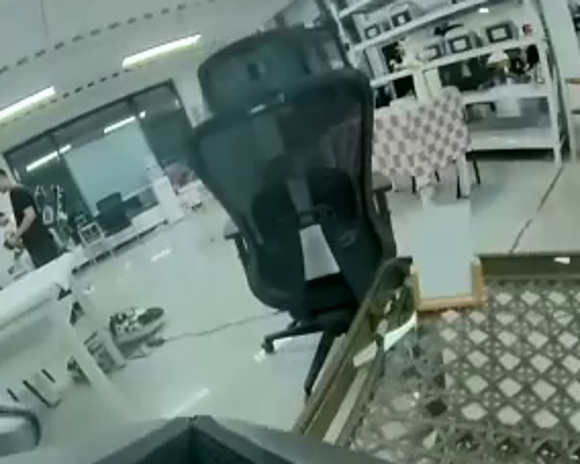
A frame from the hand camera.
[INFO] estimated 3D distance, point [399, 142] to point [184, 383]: 2.0 m
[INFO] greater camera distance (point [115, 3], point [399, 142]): Point [115, 3]
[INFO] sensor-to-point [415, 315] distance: 0.5 m
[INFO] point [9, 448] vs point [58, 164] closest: Point [9, 448]
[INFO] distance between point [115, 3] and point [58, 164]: 2.5 m
